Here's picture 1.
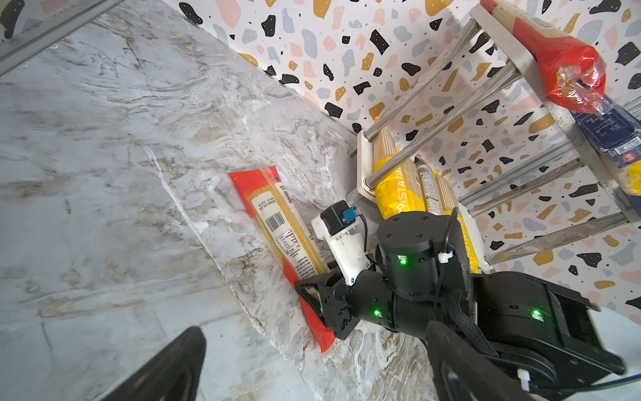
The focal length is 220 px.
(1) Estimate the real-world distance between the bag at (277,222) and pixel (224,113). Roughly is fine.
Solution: 23cm
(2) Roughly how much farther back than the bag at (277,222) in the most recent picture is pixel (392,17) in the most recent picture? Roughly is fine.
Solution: 15cm
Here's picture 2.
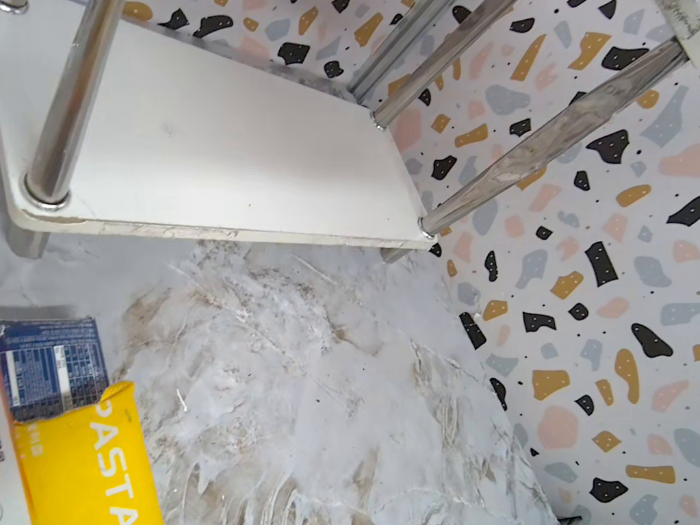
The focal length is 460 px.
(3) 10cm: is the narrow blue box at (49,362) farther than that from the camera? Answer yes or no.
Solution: Yes
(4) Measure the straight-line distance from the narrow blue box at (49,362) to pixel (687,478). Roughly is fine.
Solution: 74cm
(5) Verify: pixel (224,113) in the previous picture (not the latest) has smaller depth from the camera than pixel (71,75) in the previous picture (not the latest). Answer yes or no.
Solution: No
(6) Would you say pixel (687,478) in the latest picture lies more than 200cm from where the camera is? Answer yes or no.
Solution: No
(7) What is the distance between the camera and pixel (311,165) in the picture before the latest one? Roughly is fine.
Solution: 50cm
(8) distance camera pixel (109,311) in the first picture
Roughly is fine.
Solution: 23cm
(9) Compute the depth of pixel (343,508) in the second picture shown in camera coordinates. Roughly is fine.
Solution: 40cm
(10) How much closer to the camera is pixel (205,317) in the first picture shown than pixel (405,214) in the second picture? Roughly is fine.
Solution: 33cm
